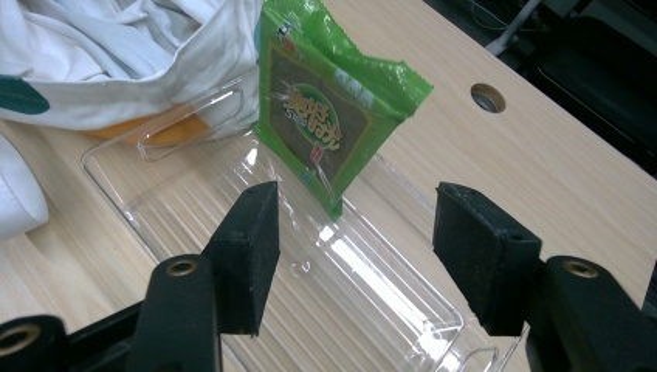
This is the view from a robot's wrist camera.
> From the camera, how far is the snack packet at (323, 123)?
~22.9 cm
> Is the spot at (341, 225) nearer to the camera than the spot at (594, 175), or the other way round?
the spot at (341, 225)
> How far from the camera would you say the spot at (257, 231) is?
~7.5 cm
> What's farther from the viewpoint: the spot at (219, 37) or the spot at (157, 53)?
the spot at (157, 53)
